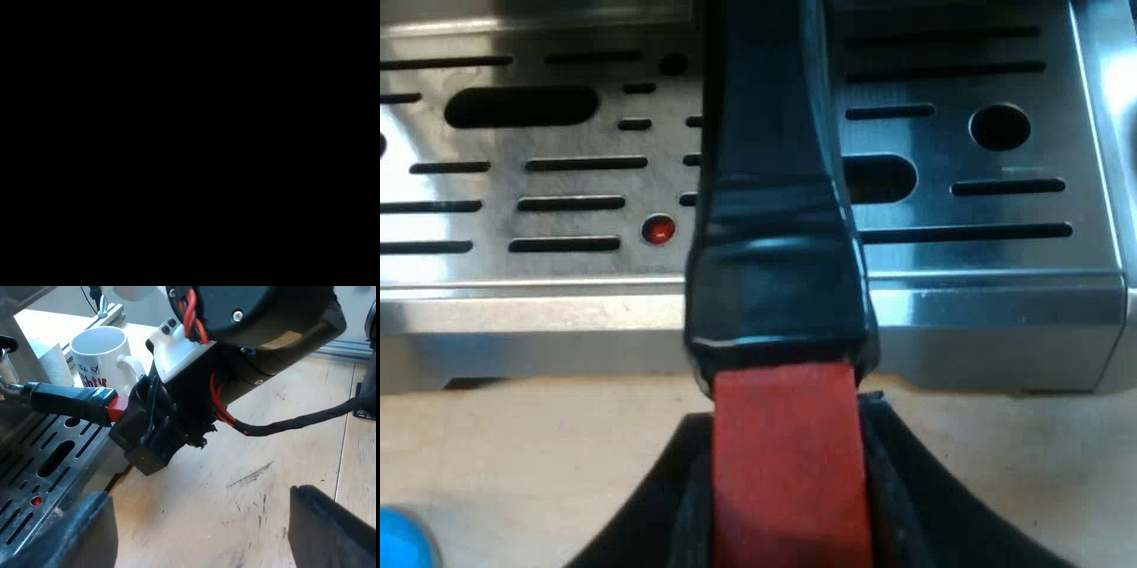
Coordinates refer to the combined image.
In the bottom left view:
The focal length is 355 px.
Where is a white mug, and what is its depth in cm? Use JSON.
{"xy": [100, 354], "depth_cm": 47.7}
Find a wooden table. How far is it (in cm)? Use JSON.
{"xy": [247, 479], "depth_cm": 42.8}
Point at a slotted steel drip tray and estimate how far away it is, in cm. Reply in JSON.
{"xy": [35, 474], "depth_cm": 38.1}
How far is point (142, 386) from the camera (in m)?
0.29
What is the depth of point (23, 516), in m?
0.34
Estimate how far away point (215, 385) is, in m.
0.26
